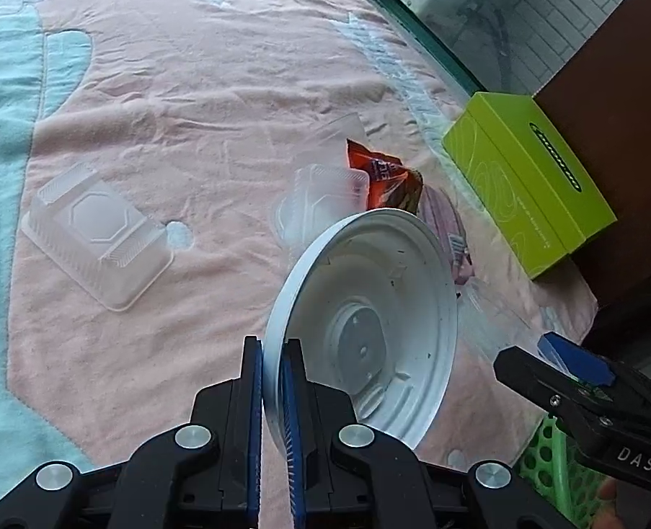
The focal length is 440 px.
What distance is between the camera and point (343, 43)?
553mm

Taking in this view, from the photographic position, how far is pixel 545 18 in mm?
1021

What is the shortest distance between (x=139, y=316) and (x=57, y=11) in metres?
0.32

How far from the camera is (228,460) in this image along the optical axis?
74 mm

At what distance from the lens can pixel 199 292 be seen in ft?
0.84

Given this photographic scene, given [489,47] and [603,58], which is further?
[489,47]

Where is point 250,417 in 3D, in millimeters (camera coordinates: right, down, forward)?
(-15, 31, 86)

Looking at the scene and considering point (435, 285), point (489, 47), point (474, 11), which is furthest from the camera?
point (489, 47)

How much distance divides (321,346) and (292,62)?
1.325 feet

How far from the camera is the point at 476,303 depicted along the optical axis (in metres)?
0.39

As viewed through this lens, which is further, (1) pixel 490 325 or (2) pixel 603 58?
(2) pixel 603 58

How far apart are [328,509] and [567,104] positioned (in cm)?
61.3

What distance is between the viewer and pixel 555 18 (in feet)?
3.28

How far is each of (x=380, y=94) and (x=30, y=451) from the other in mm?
503

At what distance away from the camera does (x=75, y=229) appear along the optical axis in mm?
210

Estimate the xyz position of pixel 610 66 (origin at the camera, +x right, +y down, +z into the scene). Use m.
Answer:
(0.386, -0.247, 0.452)

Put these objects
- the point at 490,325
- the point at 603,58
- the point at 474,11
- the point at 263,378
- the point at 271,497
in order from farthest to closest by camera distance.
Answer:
1. the point at 474,11
2. the point at 603,58
3. the point at 490,325
4. the point at 271,497
5. the point at 263,378

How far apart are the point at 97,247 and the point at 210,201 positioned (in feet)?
0.33

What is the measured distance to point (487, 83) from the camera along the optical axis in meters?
1.15

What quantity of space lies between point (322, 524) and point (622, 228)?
1.986ft

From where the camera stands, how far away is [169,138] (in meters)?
0.31

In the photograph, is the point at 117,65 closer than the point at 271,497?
No

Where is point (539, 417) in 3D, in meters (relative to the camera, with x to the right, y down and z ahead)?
(0.200, 0.140, 0.357)
